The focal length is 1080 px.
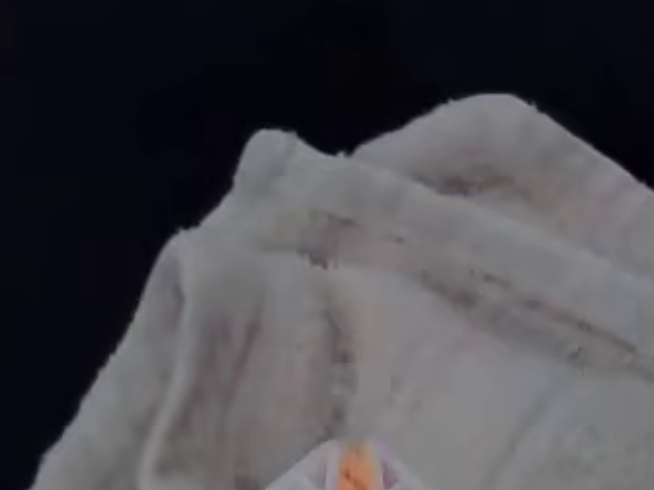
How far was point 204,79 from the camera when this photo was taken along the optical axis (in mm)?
324

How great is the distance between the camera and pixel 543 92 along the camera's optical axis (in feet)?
0.780

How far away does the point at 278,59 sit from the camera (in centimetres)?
30.6

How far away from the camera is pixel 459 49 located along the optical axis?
0.262m

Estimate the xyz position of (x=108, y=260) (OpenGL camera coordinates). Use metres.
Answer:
(-0.062, -0.004, -0.302)

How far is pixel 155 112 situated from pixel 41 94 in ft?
0.258

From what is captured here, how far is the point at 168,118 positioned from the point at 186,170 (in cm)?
2.9

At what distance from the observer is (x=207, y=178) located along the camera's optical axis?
294mm

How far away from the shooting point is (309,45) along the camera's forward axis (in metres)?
0.301

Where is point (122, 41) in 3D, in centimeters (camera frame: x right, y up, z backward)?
(-7.3, 7.3, -37.1)

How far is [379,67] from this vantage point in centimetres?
27.7

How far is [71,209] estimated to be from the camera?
0.330 meters

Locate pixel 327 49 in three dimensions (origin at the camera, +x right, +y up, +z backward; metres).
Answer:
(0.000, 0.054, -0.295)

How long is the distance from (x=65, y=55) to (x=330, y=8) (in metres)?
0.134

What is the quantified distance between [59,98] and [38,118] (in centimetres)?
1.1

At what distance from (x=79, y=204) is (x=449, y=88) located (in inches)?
5.18

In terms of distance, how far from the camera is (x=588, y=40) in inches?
9.43
